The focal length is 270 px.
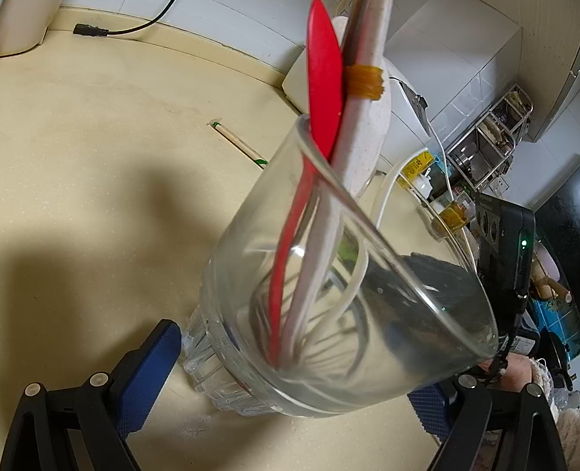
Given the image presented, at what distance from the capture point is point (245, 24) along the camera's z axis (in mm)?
420

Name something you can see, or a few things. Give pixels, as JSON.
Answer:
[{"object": "clear glass", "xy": [245, 232]}, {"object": "red spatula", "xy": [324, 76]}, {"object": "white paddle", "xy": [365, 136]}, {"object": "cream counter", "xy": [70, 198]}]

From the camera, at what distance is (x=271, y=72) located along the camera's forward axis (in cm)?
55.4

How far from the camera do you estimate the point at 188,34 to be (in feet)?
1.227

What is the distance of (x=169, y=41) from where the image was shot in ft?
1.187

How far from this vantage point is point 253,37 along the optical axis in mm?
456

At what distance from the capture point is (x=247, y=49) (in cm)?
47.6

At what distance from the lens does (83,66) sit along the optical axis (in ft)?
0.541

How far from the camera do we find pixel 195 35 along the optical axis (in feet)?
1.262
